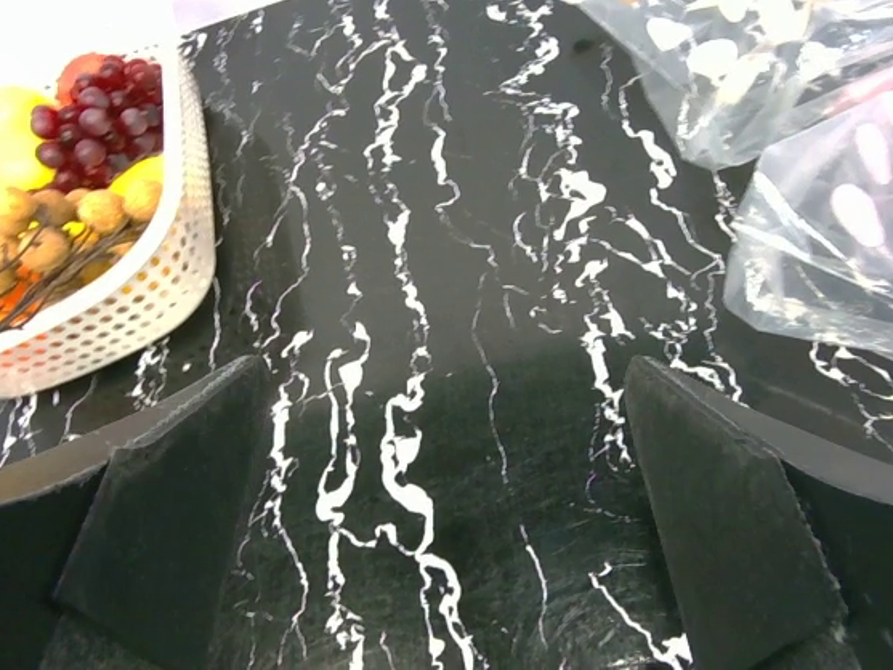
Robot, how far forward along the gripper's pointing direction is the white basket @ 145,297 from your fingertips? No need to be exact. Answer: 6 in.
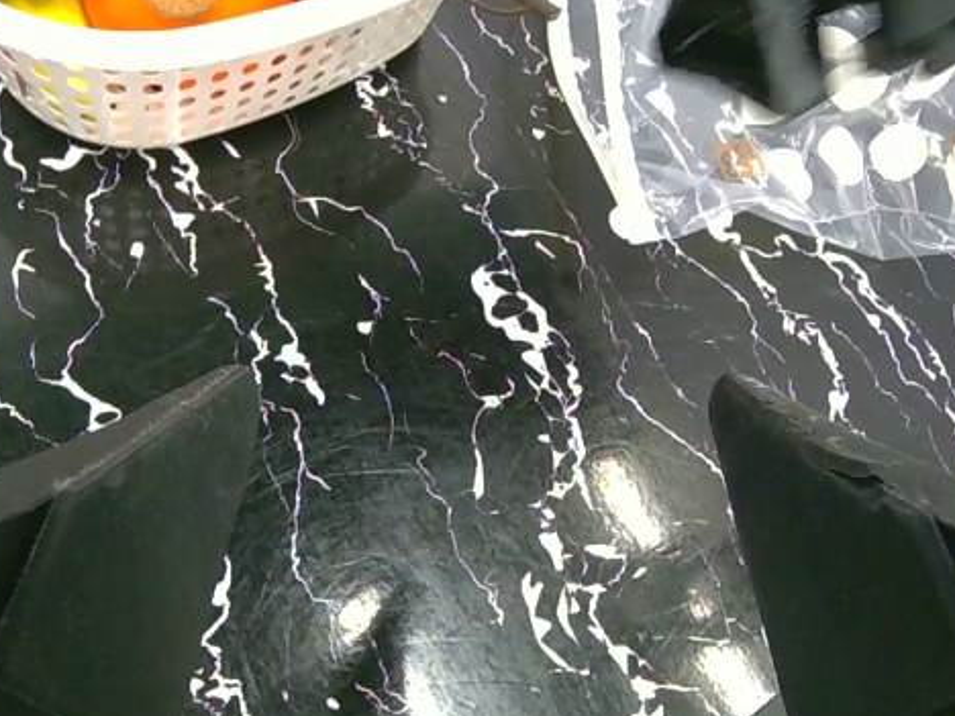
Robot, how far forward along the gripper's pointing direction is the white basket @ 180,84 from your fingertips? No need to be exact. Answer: 6 in.
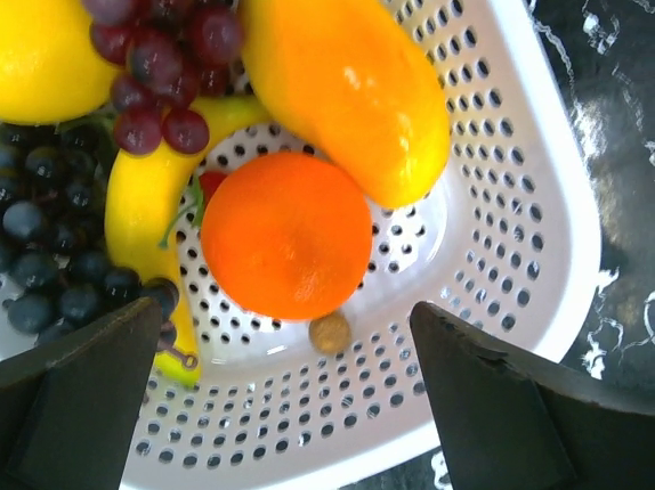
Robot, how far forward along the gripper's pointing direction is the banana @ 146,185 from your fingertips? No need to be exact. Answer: 3 in.
